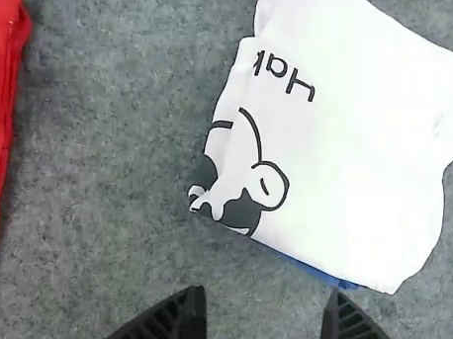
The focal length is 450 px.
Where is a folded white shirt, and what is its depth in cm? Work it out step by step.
Pixel: (356, 159)
Opposite edges: (292, 260), (388, 16)
Size in pixels = √((388 − 292)² + (260 − 16)²) = 262 px
Actual size ≈ 15.4 cm
Distance = focal length × actual size / size in pixels = 450 × 15.4 / 262 = 26.5 cm
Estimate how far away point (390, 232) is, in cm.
25.9
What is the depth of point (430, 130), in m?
0.266
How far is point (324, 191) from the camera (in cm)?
25.1
